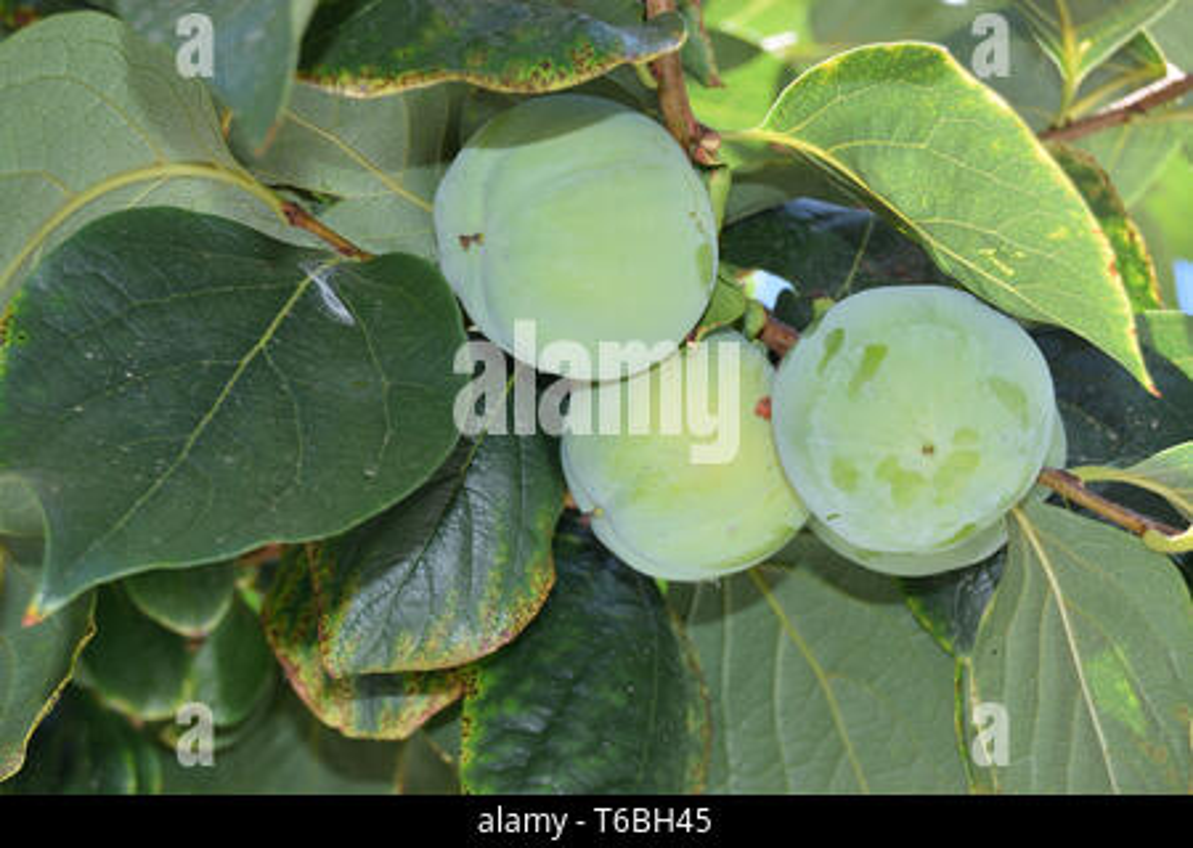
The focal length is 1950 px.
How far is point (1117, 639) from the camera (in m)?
0.464
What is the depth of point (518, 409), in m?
0.456
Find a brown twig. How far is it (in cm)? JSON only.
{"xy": [1101, 504], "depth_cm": 44.9}
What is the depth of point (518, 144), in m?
0.409
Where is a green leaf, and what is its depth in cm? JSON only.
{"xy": [958, 184], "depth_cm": 40.5}
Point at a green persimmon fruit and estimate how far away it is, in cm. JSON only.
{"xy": [576, 237], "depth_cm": 39.7}
